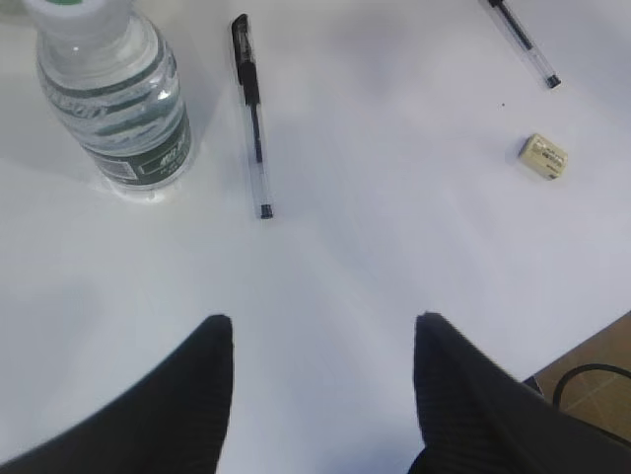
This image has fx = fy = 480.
To reach the pen at x=244, y=58, which is stationary, would the bottle at x=105, y=63 move closer to the camera or farther from the camera?
A: farther
B: closer
Answer:
A
To place the bottle at x=105, y=63 at the pen at x=244, y=58, which direction across the image would it travel, left or right?
A: right
B: left
Answer:
A
